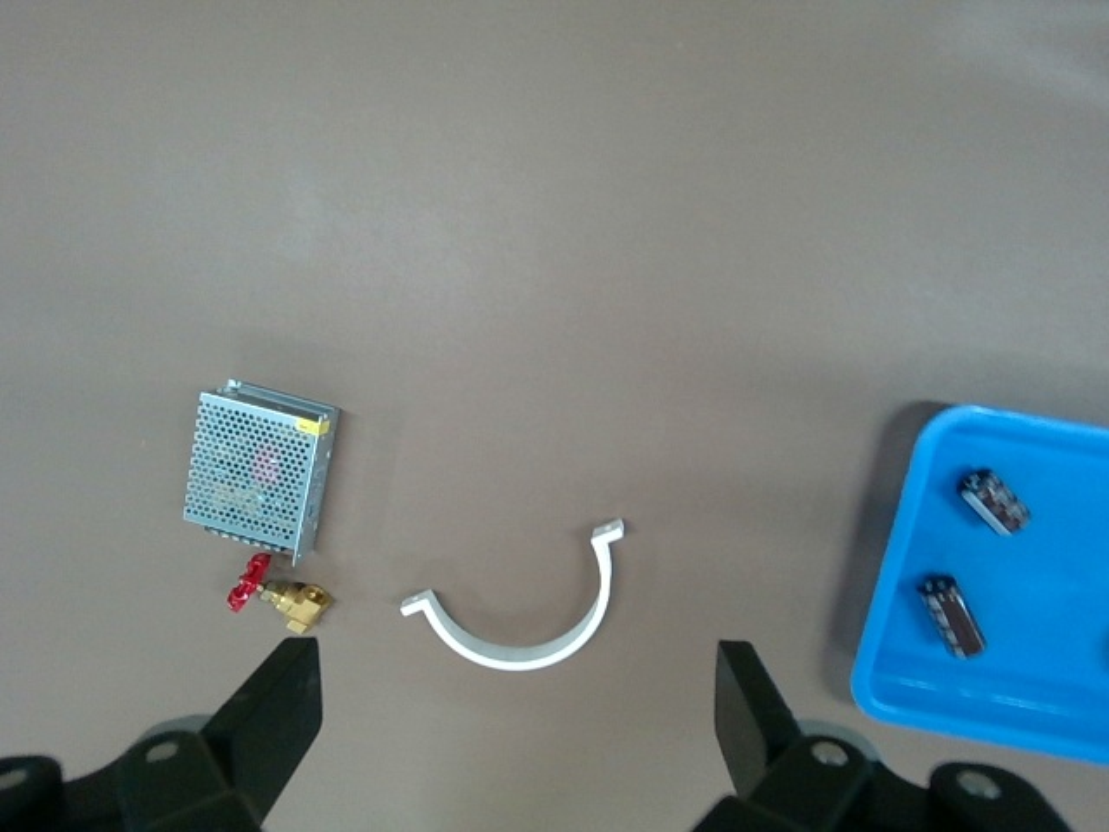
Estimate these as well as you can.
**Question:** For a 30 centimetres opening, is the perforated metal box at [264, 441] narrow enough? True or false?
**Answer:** true

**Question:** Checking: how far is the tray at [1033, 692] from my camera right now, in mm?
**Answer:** 555 millimetres

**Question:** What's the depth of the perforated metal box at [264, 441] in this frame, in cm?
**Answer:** 52.8 centimetres

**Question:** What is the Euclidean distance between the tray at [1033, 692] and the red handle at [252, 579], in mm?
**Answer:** 654 millimetres

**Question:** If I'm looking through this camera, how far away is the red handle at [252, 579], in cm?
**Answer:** 54.5 centimetres

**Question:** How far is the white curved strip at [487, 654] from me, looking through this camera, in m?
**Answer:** 0.569 metres

